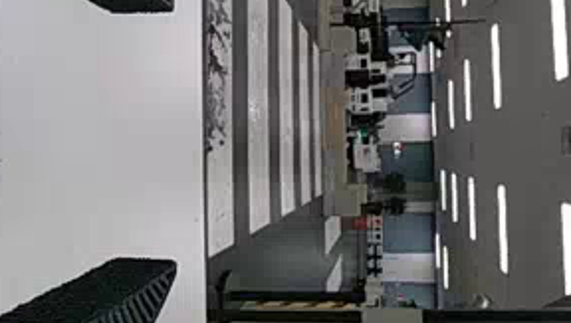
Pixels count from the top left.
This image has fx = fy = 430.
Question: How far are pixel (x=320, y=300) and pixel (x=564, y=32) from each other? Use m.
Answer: 3.25

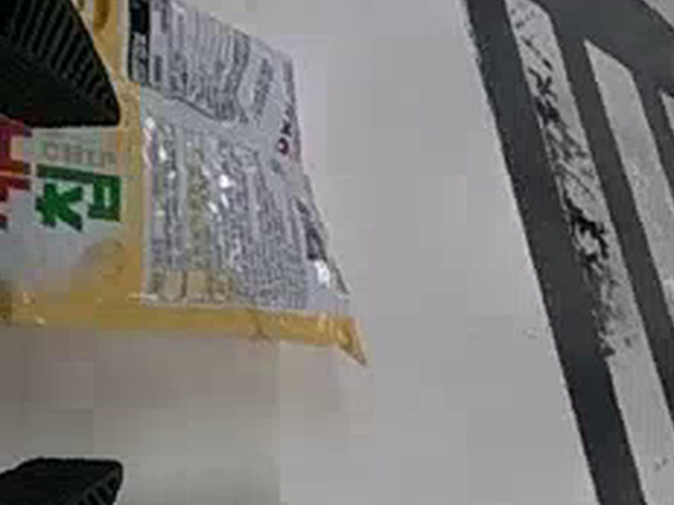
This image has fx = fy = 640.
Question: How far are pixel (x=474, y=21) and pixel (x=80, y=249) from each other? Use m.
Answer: 2.44

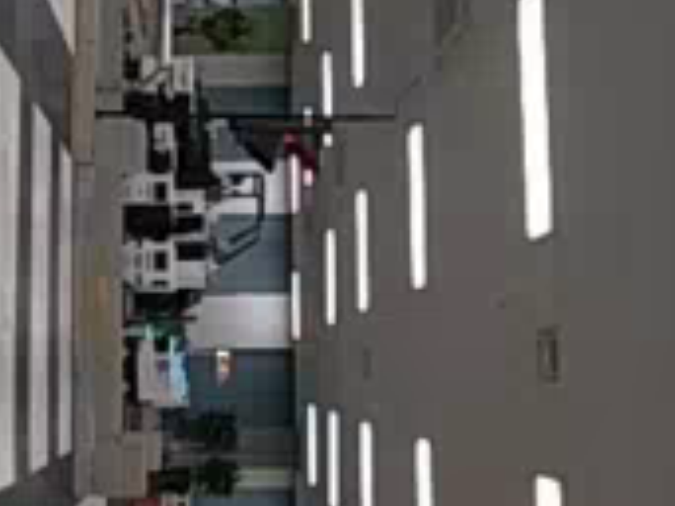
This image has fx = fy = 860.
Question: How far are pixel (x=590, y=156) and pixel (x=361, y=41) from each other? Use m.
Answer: 5.31

